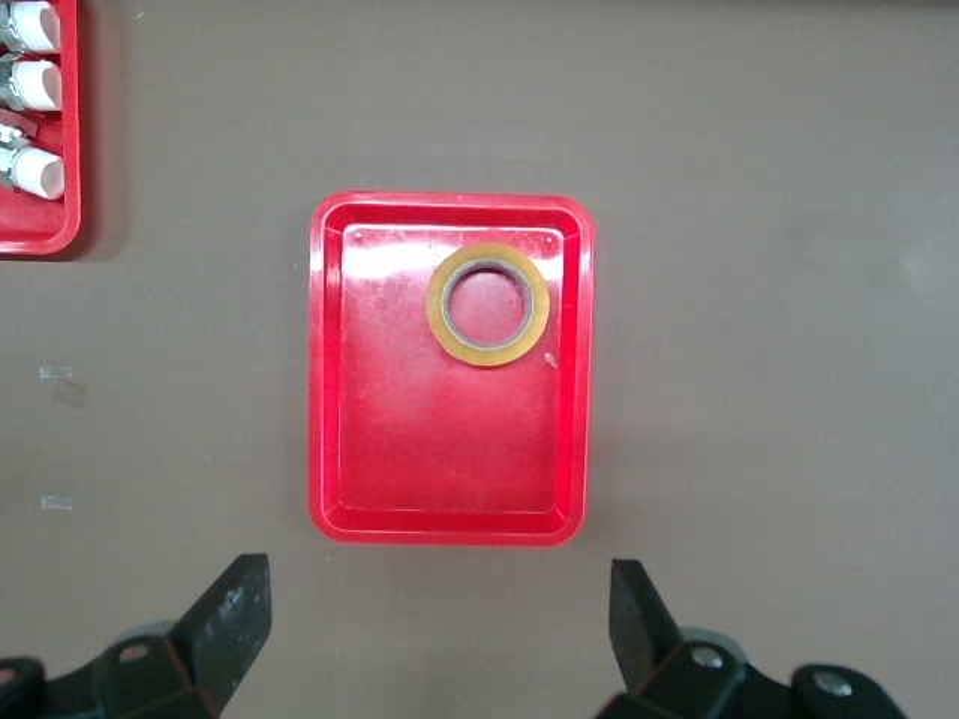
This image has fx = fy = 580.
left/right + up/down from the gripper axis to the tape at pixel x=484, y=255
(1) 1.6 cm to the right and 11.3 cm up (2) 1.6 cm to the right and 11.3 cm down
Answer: (1) 1.6 cm to the right and 11.3 cm up
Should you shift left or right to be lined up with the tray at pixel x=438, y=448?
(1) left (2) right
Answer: (1) left
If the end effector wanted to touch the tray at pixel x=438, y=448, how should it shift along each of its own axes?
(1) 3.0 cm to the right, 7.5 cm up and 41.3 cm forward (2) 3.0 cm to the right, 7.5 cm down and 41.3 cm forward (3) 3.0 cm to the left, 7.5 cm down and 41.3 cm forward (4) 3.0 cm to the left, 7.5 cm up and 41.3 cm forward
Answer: (3) 3.0 cm to the left, 7.5 cm down and 41.3 cm forward
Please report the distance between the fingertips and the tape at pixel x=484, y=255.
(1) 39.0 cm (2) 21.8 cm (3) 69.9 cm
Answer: (1) 39.0 cm
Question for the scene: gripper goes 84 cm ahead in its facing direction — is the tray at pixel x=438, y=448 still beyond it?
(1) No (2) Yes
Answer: (1) No
